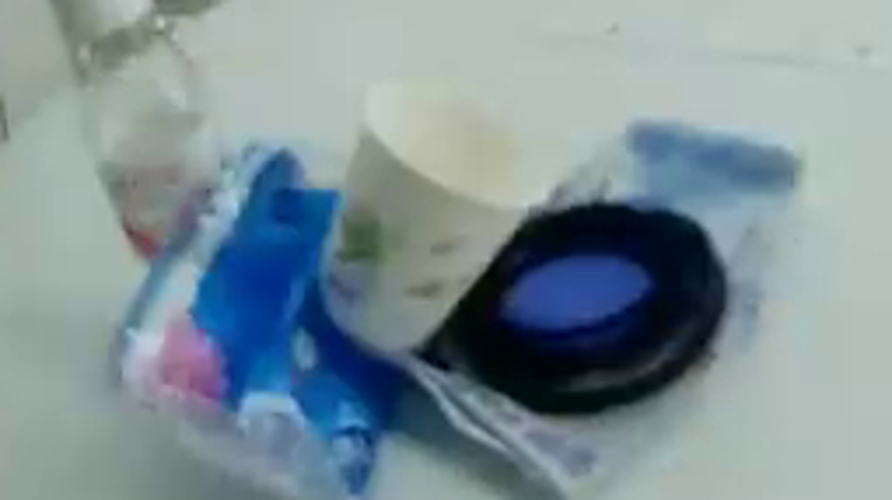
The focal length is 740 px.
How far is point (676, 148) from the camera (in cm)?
36.9
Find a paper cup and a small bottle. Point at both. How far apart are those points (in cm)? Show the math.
Paper cup: at (439, 190), depth ≈ 24.4 cm
Small bottle: at (145, 106), depth ≈ 25.7 cm
Gap in the image plane ≈ 12.3 cm
Depth gap = 25.7 - 24.4 = 1.3 cm
Total distance = √(gap in the image plane² + depth gap²) = √(12.3² + 1.3²) = 12.4 cm
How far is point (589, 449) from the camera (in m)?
0.251
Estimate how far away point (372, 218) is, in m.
0.253
